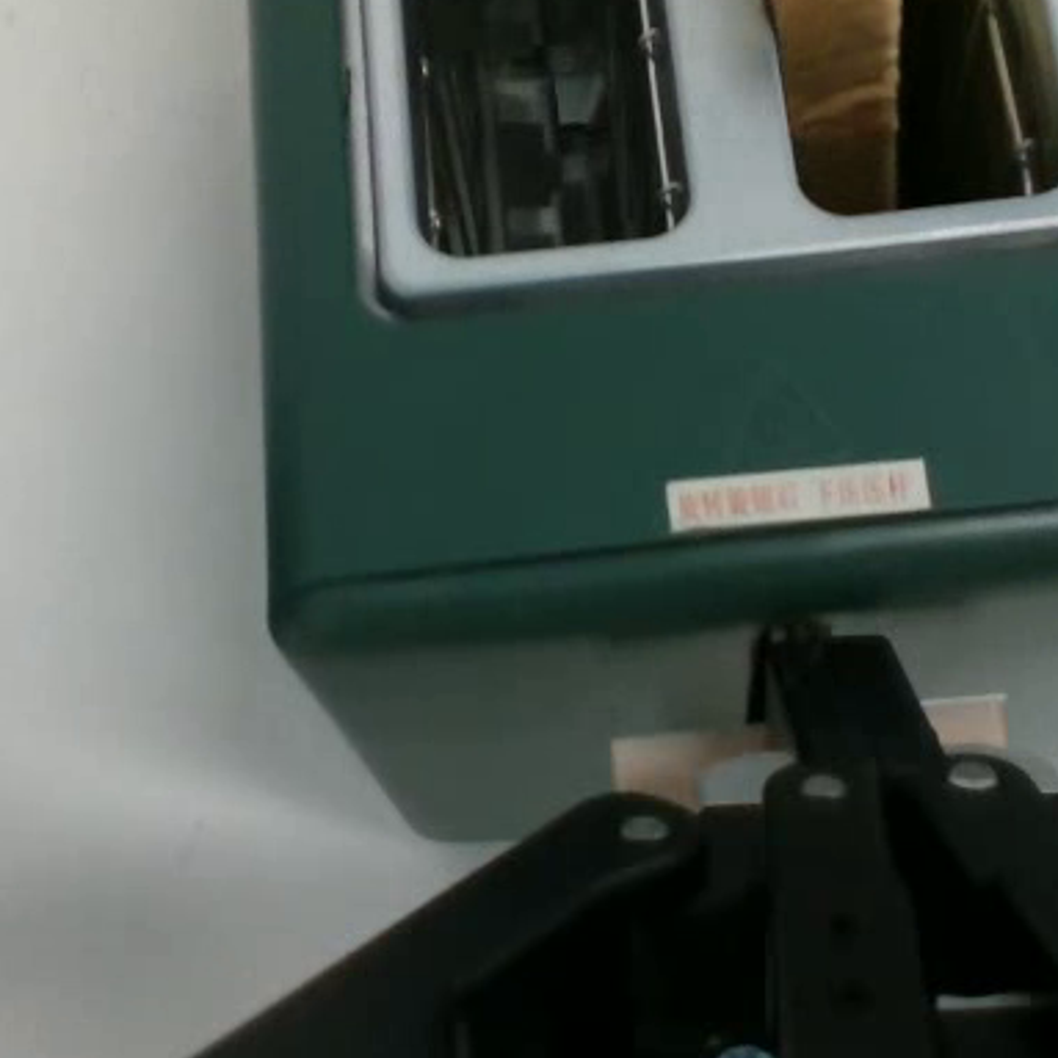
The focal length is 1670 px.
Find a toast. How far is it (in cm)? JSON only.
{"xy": [830, 40], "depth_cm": 20.7}
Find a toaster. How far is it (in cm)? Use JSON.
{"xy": [788, 371], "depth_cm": 19.6}
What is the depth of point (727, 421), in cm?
19.5
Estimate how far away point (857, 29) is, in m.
0.206
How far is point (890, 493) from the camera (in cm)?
19.1
